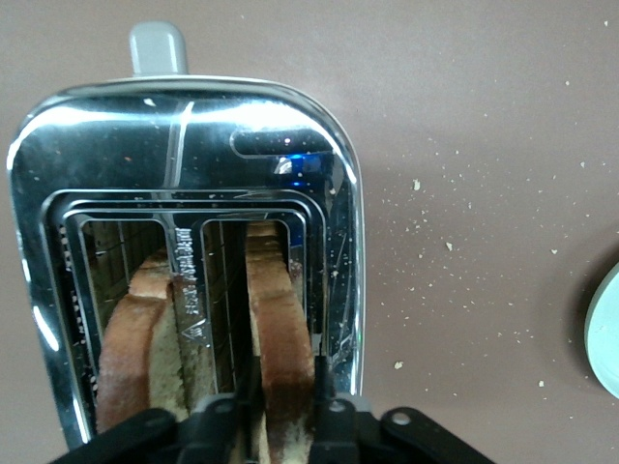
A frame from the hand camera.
How far away from the viewer does point (380, 159) sit (centimetres)?
roughly 32.5 centimeters
From where this photo was taken, how far away is point (14, 300) (centimetres)?
roughly 37.3 centimeters
Which one is farther, camera-wise: point (263, 323) or point (365, 111)?
point (365, 111)
Can you tell how far point (393, 389) is from the camera (centimetres)?
roughly 39.4 centimeters
What is the distance between the camera and point (26, 74) (centimetres)?
roughly 31.0 centimeters
Estimate how far from the lens point (456, 188) is. I need it in centimetres.
roughly 33.1 centimeters
